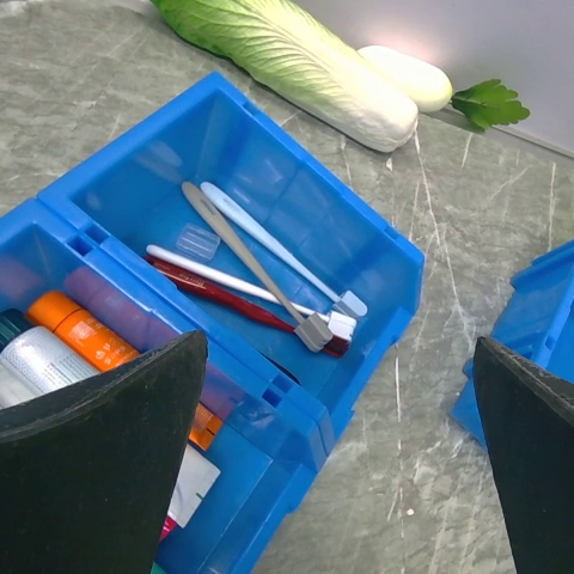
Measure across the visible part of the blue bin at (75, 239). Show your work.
Physical span ~ 24.1 cm
Edge pixels: (94, 154), (327, 456)
Span in the image = sqrt((327 - 94)**2 + (456 - 154)**2) = 381 px
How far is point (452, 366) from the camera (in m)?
0.47
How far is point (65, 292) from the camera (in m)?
0.32
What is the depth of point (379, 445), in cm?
41.3
